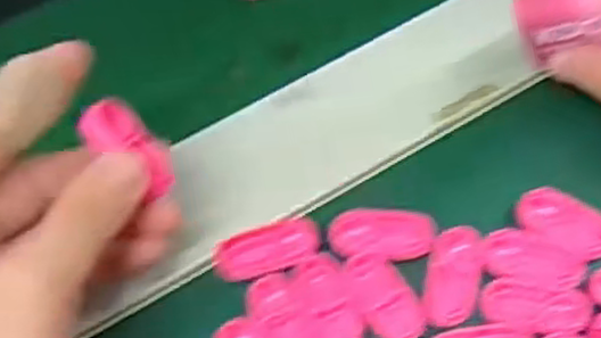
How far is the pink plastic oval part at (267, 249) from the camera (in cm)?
28.5
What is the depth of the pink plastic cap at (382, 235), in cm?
28.6
